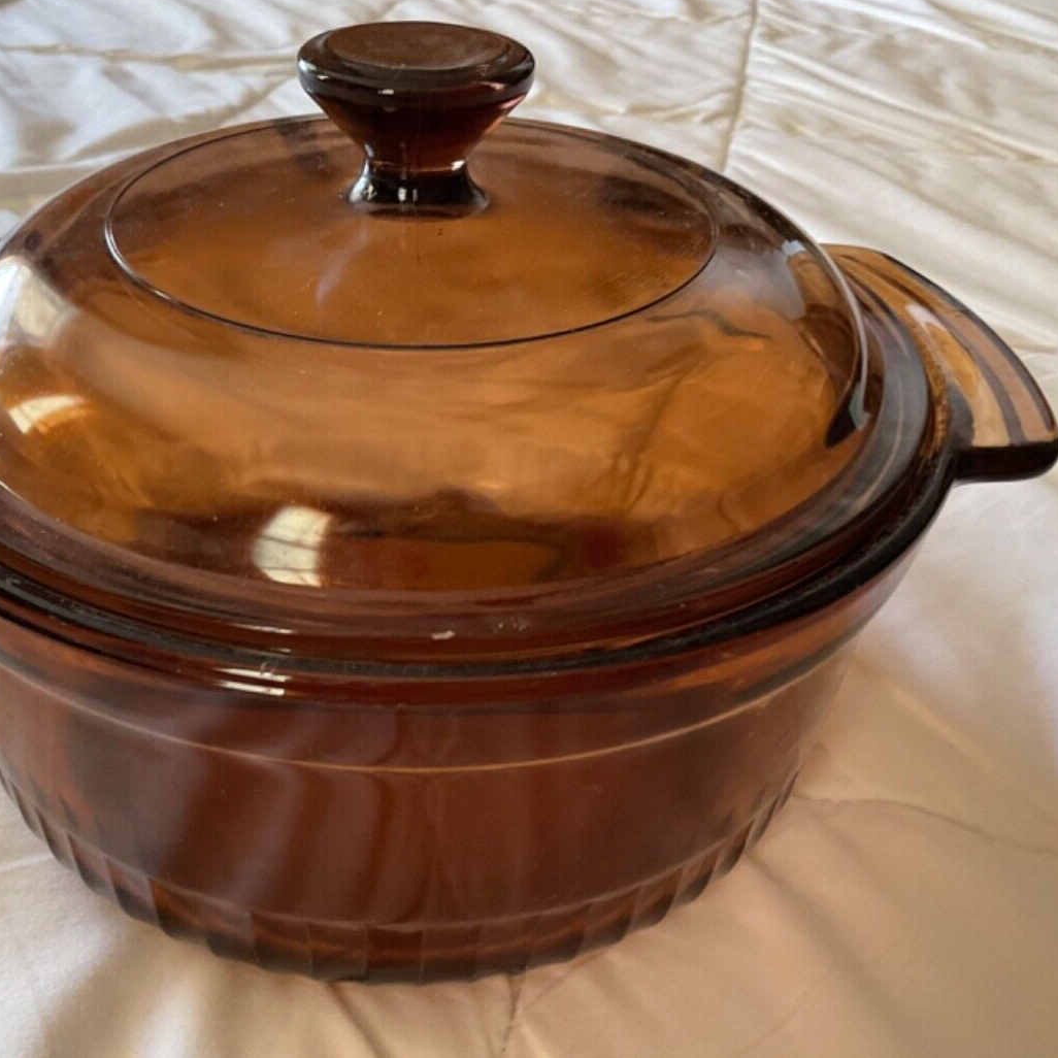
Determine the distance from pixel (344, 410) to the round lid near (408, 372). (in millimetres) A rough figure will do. 16
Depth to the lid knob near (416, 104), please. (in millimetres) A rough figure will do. 451
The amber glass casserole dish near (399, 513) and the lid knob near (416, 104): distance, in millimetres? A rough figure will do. 96
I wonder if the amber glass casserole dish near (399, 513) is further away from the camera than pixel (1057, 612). nope
